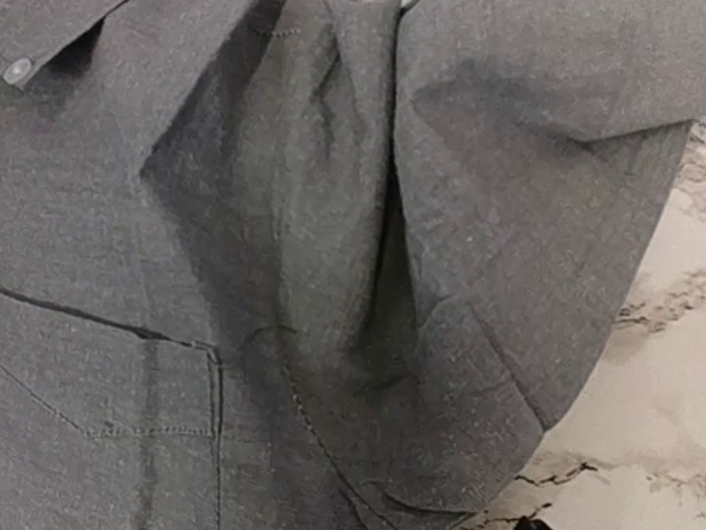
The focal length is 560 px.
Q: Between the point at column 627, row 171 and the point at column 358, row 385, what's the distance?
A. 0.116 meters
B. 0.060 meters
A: A. 0.116 meters
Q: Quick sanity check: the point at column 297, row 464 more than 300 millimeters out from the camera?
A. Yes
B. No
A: B. No
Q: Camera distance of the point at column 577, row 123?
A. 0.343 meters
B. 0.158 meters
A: B. 0.158 meters
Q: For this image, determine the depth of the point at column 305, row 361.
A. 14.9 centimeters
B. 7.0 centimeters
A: A. 14.9 centimeters
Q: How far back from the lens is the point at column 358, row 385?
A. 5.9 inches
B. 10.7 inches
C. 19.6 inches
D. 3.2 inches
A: A. 5.9 inches
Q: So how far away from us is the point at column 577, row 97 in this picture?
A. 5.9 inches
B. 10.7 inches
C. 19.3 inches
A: A. 5.9 inches
